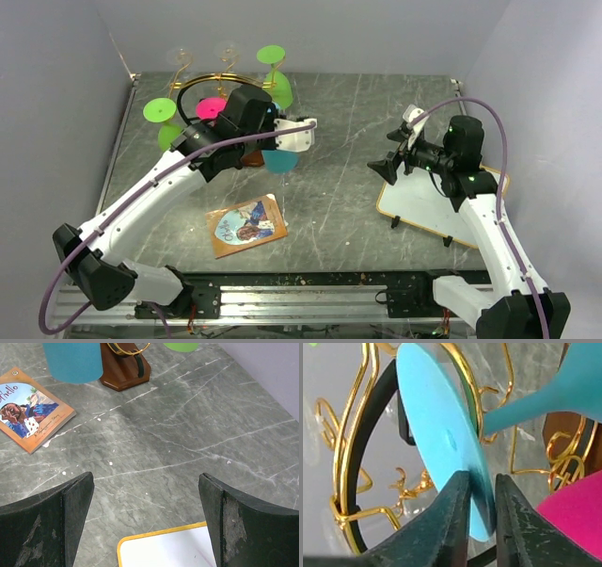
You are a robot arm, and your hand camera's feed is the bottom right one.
Guess how far the surface at (421, 529) is from the lens. A rough figure will do.
approximately 4 inches
Camera-to-surface at (463, 444) range? A rough figure will do.
approximately 6 inches
Is the surface at (354, 545) further back in the scene than the surface at (384, 449)? Reply YES or NO.
NO
